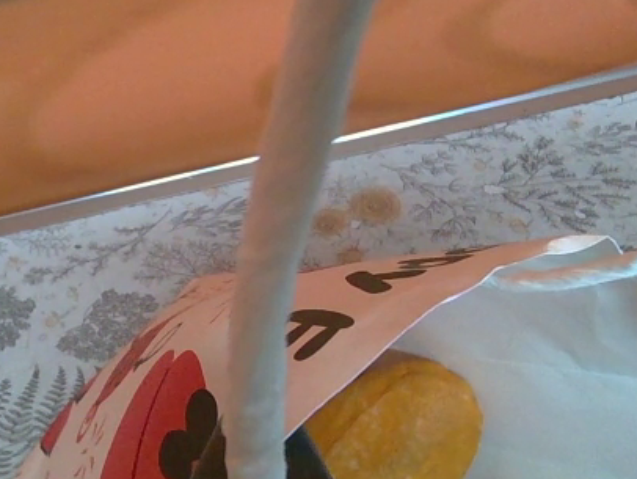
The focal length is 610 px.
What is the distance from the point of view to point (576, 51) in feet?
1.908

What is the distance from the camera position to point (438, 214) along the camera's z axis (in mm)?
485

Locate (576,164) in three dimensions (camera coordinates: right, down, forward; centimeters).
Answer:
(20.5, -6.1, 51.4)

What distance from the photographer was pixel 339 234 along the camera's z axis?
47.5 centimetres

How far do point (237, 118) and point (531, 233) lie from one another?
25.3 centimetres

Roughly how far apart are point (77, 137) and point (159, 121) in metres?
0.069

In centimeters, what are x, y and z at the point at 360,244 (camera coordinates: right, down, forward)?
(3.0, 0.3, 46.8)

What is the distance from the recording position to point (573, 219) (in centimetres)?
47.7

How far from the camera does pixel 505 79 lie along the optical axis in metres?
0.581

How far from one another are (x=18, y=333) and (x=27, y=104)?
0.178 m

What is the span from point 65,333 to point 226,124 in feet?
0.728

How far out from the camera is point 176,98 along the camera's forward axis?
0.493m

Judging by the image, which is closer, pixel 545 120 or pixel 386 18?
pixel 386 18

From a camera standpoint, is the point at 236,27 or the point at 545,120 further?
the point at 545,120

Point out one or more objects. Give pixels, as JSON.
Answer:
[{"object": "white cord handle", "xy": [294, 167]}]

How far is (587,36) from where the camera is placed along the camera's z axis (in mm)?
573

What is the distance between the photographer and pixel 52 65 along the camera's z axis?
1.442 ft
